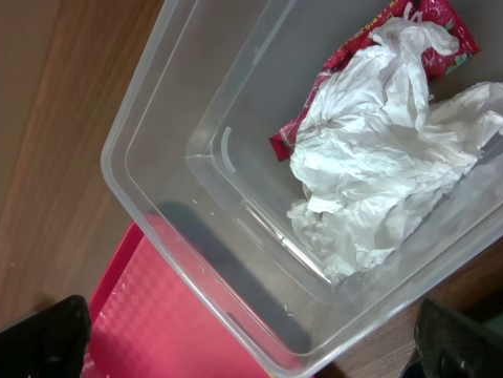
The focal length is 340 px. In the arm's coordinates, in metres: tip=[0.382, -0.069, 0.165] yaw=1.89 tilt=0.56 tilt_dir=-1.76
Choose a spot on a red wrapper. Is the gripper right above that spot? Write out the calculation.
Red wrapper: pixel (283, 141)
Where the gripper would land: (358, 211)
Offset right in the picture ≈ -0.059 m
Offset up in the picture ≈ 0.042 m
Picture right, in the arm's axes = (cos(yaw), sin(yaw)) = (cos(1.89), sin(1.89)) = (-0.314, 0.949)
Picture up, in the arm's axes = (-sin(yaw), cos(yaw)) = (-0.949, -0.314)
Move = offset right × picture right + offset up × picture up = -0.059 × (-0.314, 0.949) + 0.042 × (-0.949, -0.314) = (-0.021, -0.069) m
Goal = tip + move = (0.382, -0.069) + (-0.021, -0.069) = (0.361, -0.138) m
Distance to move = √((-0.021)² + (-0.069)²) = 0.072 m
Lined up (within 0.02 m)? 0.072 ≥ 0.02, so no
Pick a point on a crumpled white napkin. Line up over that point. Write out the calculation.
Crumpled white napkin: pixel (393, 167)
Where the gripper would land: (358, 211)
Offset right in the picture ≈ 0.019 m
Offset up in the picture ≈ 0.029 m
Picture right, in the arm's axes = (cos(yaw), sin(yaw)) = (cos(1.89), sin(1.89)) = (-0.314, 0.949)
Picture up, in the arm's axes = (-sin(yaw), cos(yaw)) = (-0.949, -0.314)
Move = offset right × picture right + offset up × picture up = 0.019 × (-0.314, 0.949) + 0.029 × (-0.949, -0.314) = (-0.033, 0.009) m
Goal = tip + move = (0.382, -0.069) + (-0.033, 0.009) = (0.349, -0.060) m
Distance to move = √((-0.033)² + 0.009²) = 0.034 m
Lined up before moving (within 0.02 m)? 0.034 ≥ 0.02, so no
